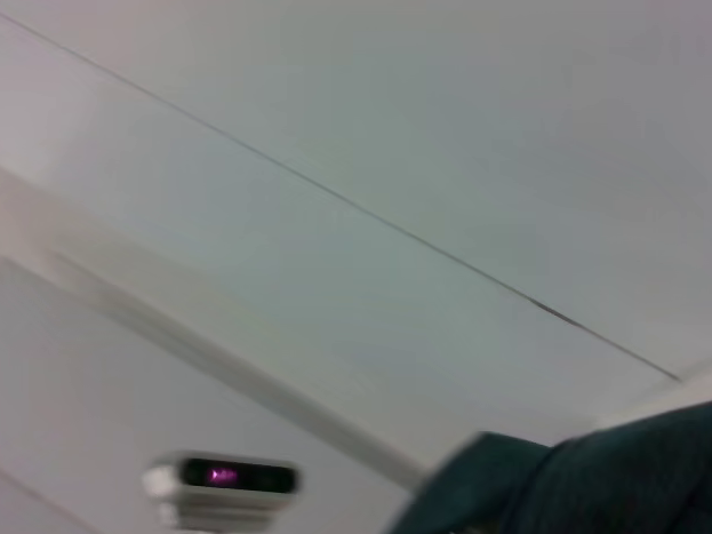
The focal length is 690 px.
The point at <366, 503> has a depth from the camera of 131.6cm.
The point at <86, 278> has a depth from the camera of 131.0cm.
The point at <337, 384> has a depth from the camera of 109.6cm.
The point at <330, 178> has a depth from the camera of 64.9cm.
